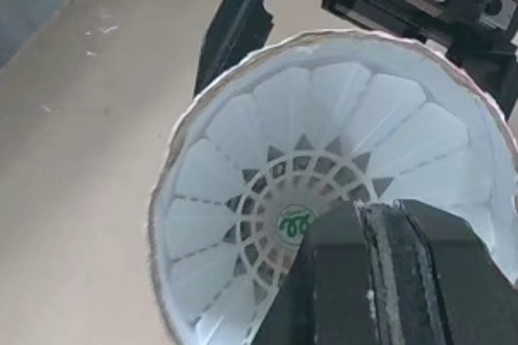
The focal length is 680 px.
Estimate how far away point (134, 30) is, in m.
0.262
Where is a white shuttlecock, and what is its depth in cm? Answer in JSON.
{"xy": [328, 119], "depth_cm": 13.5}
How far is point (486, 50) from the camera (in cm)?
19.2
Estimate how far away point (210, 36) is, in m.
0.167
